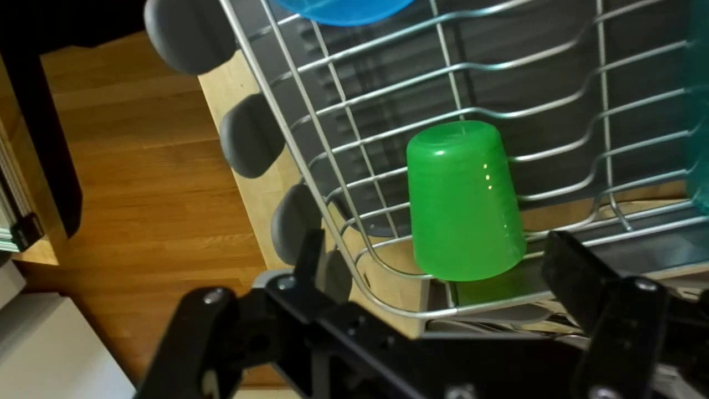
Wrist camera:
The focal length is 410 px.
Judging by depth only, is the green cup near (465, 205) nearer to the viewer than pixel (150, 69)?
yes
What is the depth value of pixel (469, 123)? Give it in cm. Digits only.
25.5
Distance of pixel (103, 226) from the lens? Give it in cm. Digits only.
168.8
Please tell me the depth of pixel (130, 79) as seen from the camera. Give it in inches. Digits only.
51.8
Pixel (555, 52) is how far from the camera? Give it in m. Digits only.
0.267
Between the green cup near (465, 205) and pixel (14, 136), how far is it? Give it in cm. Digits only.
53.7
